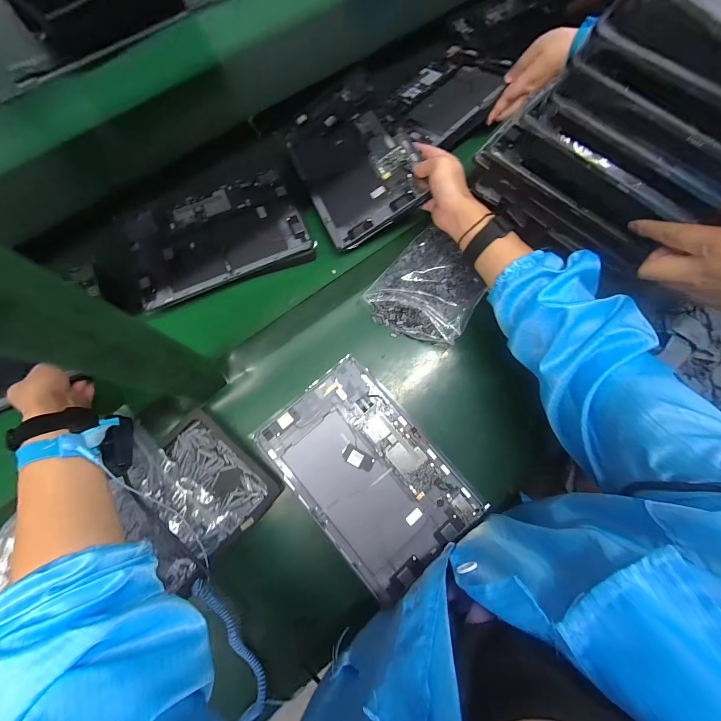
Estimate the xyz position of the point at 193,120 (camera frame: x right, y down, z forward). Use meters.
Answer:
(-0.400, -0.574, 0.732)

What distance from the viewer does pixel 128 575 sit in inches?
9.71

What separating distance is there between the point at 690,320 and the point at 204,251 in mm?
702

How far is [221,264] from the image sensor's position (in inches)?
17.64

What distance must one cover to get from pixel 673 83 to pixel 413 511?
453 millimetres

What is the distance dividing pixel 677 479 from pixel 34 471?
1.704ft

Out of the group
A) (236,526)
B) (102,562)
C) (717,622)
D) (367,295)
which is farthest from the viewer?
(367,295)

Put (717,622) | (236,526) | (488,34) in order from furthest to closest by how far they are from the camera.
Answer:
(488,34)
(236,526)
(717,622)

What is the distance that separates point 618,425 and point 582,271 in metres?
0.161

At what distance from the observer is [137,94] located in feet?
2.187

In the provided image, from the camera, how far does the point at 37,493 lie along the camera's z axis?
0.271 meters

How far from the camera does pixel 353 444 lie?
0.389 m

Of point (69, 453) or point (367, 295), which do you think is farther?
point (367, 295)

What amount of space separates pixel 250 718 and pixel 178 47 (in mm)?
1129

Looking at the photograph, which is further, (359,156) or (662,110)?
(359,156)

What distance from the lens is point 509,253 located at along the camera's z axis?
35.7cm

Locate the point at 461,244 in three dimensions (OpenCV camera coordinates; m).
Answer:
(0.133, -0.153, 0.402)

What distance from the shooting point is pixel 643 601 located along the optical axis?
0.166 metres

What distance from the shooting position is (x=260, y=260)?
1.499 feet

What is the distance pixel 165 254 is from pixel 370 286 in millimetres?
303

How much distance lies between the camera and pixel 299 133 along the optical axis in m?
0.505

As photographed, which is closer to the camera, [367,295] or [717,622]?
[717,622]

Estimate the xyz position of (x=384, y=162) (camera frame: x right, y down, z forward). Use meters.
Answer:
(0.036, -0.293, 0.452)
